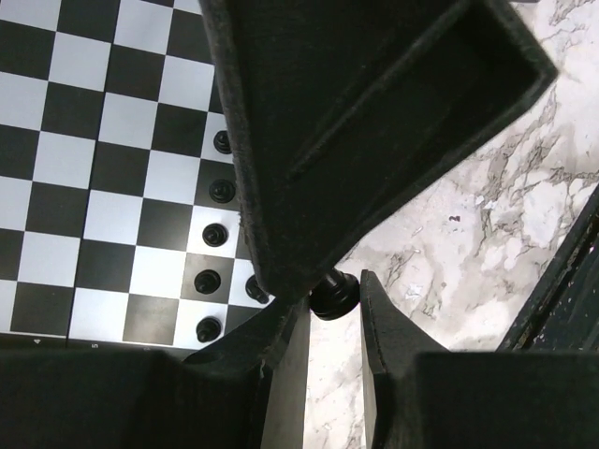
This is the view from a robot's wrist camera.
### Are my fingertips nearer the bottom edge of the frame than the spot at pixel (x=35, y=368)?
No

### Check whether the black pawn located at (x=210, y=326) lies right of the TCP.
No

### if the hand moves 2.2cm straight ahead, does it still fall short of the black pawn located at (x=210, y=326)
Yes

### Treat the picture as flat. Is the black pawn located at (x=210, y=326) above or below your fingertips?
Below

